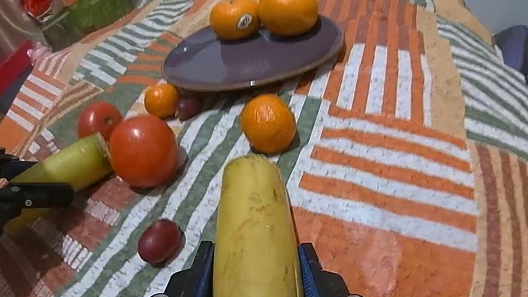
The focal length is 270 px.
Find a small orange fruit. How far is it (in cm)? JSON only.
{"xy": [267, 123], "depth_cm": 16.1}
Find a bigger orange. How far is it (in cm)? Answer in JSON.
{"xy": [287, 8], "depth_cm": 23.2}
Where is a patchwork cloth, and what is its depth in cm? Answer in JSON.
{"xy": [419, 174], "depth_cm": 14.8}
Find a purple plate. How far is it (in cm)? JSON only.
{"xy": [204, 63], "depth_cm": 26.4}
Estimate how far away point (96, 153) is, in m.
0.181
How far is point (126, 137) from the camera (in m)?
0.162
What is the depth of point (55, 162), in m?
0.164
